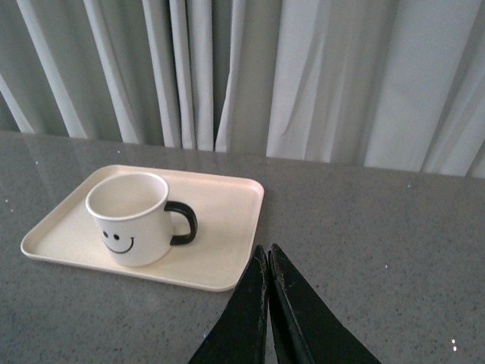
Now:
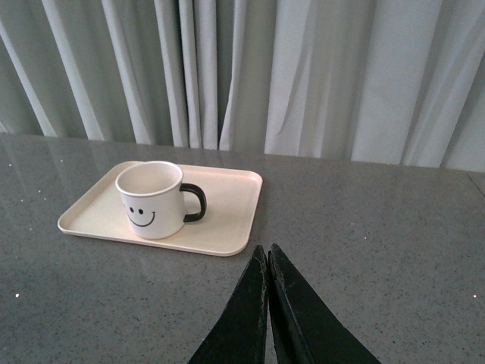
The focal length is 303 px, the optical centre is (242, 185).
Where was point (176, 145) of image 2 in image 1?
[167, 145]
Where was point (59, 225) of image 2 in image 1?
[22, 248]
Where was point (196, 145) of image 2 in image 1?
[189, 146]
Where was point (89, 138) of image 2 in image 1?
[70, 135]
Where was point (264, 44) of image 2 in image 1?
[267, 31]
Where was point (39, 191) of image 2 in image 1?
[6, 200]
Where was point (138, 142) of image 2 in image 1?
[124, 140]
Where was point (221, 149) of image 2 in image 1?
[218, 150]
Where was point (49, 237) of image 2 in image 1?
[10, 262]
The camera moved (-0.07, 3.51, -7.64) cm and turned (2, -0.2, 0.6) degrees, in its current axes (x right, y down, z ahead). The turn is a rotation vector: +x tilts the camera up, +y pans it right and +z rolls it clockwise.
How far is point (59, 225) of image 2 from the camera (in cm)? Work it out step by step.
Same point in image 1: (22, 248)
Lens distortion: small
Corrected for the turn = (22, 248) rotated by (-2, 0.2, -0.6) degrees = (23, 261)
Parallax in x = 23 - 59 = -36 px
Pixels from centre = 23 - 242 = -219 px
Depth = (focal length * move right - pixels from centre * move ahead) / parallax = (303 * (-0.07) - (-219) * (-7.64)) / (-36) = (-21.21 - 1673.16) / (-36) = -1694.37 / (-36) = 47.1 cm
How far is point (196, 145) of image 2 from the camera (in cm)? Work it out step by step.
Same point in image 1: (189, 146)
Lens distortion: small
Corrected for the turn = (189, 146) rotated by (-2, 0.2, -0.6) degrees = (190, 157)
Parallax in y = 157 - 145 = 12 px
Pixels from centre = 157 - 185 = -28 px
Depth = (focal length * move down - pixels from centre * move ahead) / parallax = (303 * 3.51 - (-28) * (-7.64)) / 12 = (1063.53 - 213.92) / 12 = 849.61 / 12 = 70.8 cm
